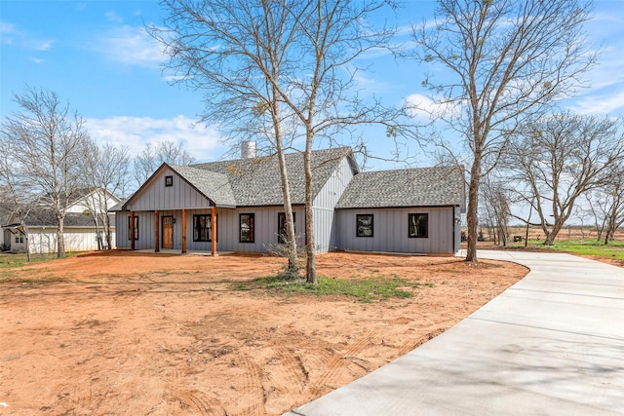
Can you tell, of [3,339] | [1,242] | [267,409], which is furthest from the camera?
[1,242]

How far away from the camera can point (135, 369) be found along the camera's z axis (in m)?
4.22

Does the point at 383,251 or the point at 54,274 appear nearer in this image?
the point at 54,274

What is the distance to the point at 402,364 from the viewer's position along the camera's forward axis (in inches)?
161

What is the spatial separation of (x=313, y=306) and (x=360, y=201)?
13044 millimetres

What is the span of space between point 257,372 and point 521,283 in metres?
8.33

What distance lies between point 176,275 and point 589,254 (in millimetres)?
20691

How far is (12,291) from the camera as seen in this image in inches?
377

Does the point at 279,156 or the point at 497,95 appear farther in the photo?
the point at 497,95

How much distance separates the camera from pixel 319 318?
21.5ft

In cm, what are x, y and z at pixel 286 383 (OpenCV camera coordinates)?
(-27, 186, 382)

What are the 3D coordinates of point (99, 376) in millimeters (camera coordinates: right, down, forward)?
(-2380, 1893, 4047)

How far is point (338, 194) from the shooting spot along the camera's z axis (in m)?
20.9

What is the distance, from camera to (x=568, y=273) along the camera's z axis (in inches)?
450

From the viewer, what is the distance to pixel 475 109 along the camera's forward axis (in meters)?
14.7

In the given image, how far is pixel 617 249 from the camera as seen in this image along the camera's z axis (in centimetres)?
2456

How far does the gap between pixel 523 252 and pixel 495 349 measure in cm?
1887

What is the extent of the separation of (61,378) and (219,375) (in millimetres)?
1763

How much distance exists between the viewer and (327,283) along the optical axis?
32.1ft

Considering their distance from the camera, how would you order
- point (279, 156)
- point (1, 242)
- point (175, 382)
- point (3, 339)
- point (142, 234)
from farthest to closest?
1. point (1, 242)
2. point (142, 234)
3. point (279, 156)
4. point (3, 339)
5. point (175, 382)

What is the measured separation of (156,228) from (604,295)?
64.8 ft

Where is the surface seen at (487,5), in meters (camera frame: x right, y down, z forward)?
(6.62, -7.63, 13.56)
